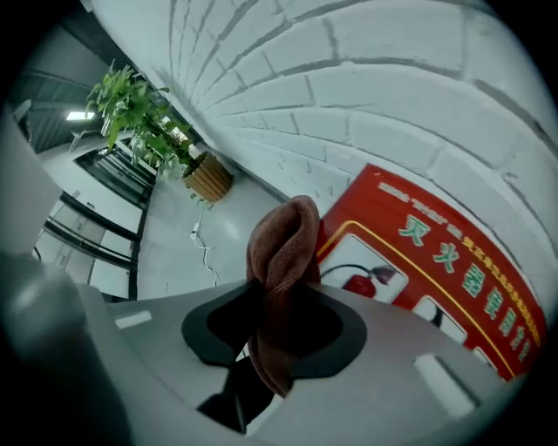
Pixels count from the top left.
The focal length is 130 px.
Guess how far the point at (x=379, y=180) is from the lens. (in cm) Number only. 10.6
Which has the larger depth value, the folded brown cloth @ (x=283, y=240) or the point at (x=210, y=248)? point at (x=210, y=248)
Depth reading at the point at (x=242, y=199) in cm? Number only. 108.6
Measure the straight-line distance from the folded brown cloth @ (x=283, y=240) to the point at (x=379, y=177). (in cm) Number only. 11.1
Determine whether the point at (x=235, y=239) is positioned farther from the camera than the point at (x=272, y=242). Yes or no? yes
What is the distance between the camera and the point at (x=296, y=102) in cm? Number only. 17.8
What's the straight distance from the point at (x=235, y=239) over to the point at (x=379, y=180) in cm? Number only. 95.0
